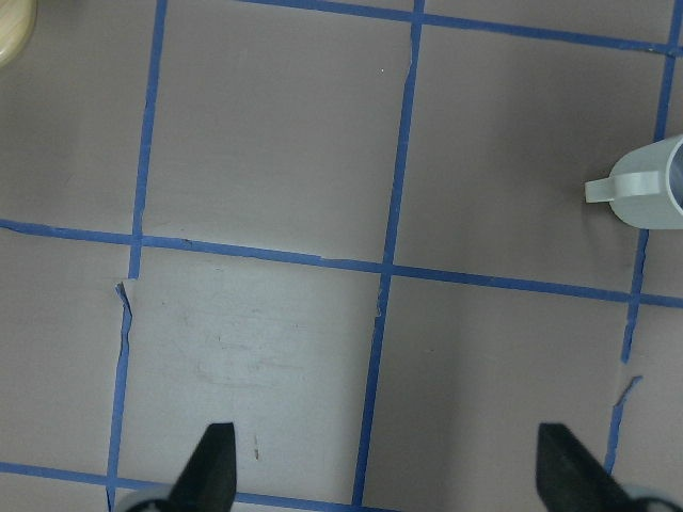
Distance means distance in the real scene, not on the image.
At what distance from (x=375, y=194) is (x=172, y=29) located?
244 mm

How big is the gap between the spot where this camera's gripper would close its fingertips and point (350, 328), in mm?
313

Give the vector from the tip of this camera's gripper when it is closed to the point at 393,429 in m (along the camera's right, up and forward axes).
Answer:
(0.035, -0.108, 0.317)

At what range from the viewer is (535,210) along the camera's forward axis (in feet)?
1.54

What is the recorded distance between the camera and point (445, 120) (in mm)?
465

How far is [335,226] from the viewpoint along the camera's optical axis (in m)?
0.47

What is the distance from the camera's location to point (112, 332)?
0.47m

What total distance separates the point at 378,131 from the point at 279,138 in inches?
3.68

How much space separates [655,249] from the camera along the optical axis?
47.1cm

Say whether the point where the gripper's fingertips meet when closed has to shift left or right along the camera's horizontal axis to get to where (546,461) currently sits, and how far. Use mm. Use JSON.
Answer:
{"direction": "right", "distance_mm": 44}

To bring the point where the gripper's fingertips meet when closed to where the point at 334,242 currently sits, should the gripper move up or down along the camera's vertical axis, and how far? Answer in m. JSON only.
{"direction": "up", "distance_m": 0.072}

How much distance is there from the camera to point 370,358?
0.47 meters

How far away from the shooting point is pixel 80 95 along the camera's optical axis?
1.522 ft

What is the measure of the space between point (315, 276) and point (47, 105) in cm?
29.9

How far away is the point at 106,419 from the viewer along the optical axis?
0.48 metres

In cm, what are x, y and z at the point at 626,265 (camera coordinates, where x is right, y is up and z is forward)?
(26.9, -0.7, 47.1)

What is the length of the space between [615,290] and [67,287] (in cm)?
52.2

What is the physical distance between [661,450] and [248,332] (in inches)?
16.40

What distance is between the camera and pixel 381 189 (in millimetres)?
468

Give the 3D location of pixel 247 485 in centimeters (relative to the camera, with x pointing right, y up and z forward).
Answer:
(-9.4, -22.1, 48.0)

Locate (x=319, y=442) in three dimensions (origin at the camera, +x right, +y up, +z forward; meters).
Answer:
(-0.024, -0.178, 0.478)

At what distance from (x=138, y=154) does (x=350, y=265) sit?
0.741ft
